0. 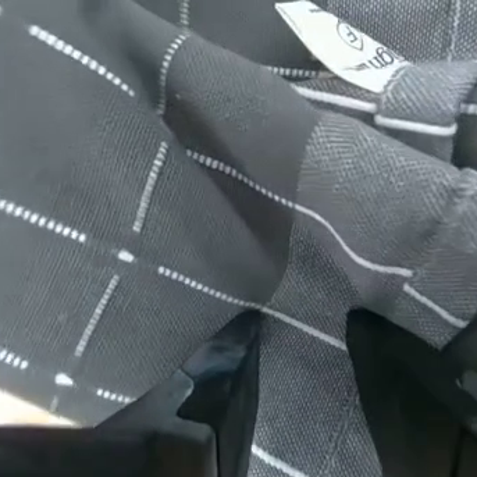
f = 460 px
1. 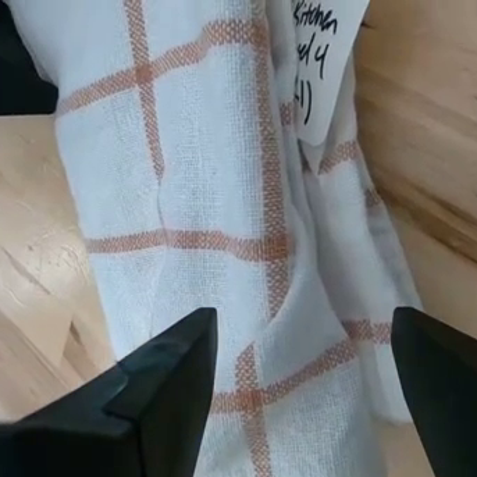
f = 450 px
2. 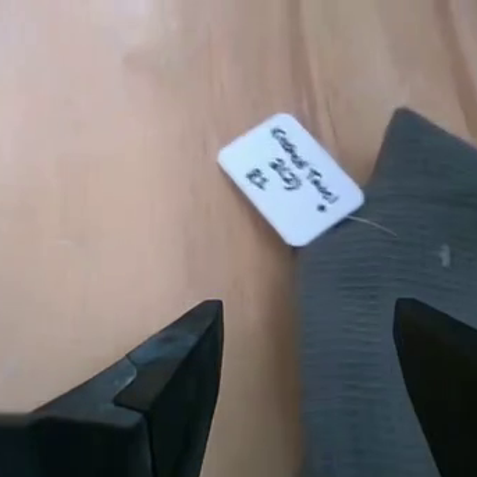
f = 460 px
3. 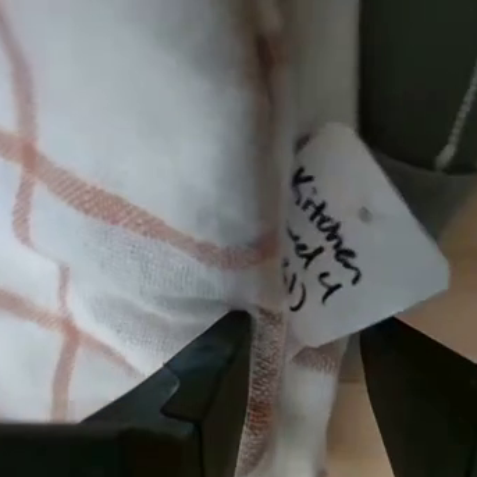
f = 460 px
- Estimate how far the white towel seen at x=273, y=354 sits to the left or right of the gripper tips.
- Left: 9 millimetres
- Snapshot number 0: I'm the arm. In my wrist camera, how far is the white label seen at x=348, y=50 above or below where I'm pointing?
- Up: 62 millimetres
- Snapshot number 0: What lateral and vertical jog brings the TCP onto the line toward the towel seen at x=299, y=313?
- Left: 3 millimetres, then up: 4 millimetres
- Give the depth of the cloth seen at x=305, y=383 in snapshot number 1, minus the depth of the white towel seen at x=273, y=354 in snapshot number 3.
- 21 millimetres
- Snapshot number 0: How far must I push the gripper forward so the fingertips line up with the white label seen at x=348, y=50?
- 15 millimetres
